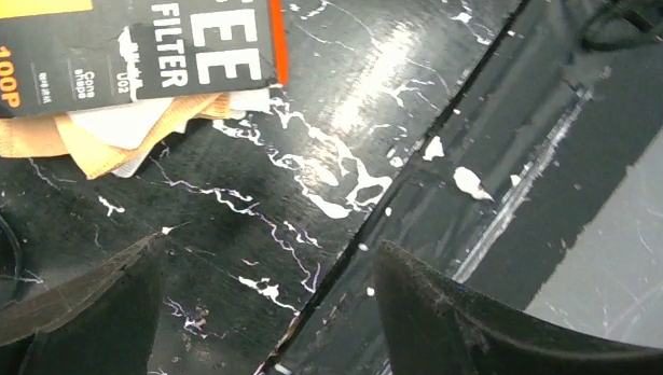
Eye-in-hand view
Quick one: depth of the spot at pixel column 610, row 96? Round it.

0.30 m.

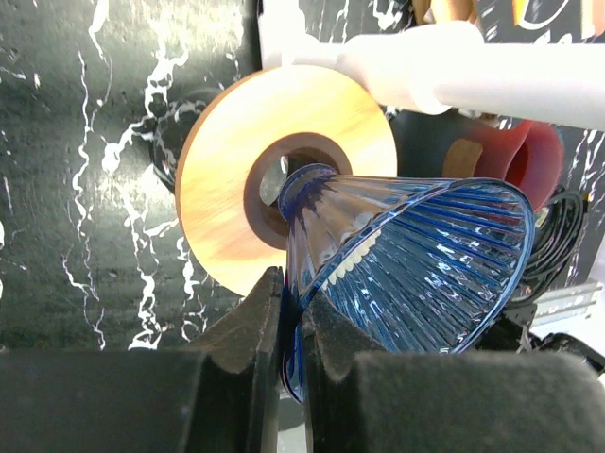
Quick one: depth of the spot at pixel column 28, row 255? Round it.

0.28 m.

